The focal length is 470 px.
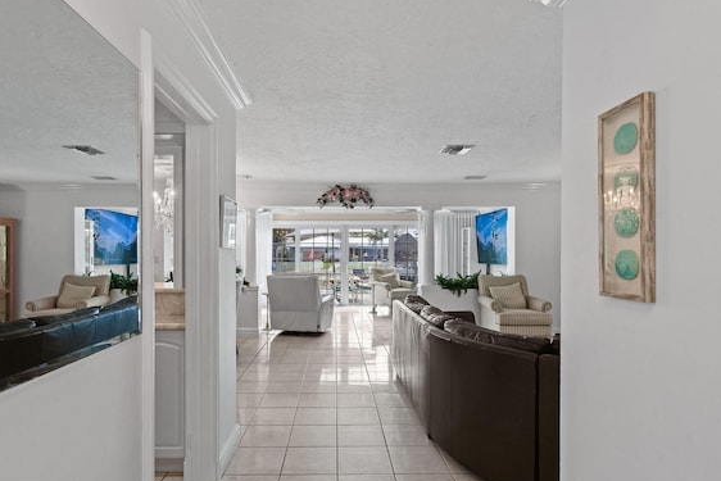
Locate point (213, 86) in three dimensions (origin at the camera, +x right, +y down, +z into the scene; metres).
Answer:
(-0.86, -0.90, 2.75)

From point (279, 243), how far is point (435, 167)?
5.59 metres

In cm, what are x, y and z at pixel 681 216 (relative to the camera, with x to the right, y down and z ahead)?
(85, -6, 128)

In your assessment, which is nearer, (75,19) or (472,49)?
(75,19)

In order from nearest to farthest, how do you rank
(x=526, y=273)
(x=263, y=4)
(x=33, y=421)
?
(x=33, y=421)
(x=263, y=4)
(x=526, y=273)

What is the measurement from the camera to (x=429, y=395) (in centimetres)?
329

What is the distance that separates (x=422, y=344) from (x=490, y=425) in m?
0.93

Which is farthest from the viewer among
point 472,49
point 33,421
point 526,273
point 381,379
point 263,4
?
point 526,273

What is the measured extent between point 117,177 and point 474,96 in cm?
267

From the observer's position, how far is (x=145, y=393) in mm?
1702

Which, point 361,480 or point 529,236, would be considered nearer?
point 361,480

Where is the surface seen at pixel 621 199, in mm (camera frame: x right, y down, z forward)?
(818, -128, 1514)

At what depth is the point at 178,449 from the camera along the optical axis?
2.83 m

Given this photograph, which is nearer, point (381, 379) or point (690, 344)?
point (690, 344)

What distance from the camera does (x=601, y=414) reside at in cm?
165

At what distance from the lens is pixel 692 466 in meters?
1.23

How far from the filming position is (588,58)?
1.77 metres

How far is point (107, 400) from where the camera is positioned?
1.46 metres

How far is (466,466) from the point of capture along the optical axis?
9.25ft

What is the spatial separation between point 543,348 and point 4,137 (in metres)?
2.38

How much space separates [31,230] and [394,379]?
4.22m

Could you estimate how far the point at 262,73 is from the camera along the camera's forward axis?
2.96 meters

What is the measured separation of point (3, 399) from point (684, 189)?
173 centimetres
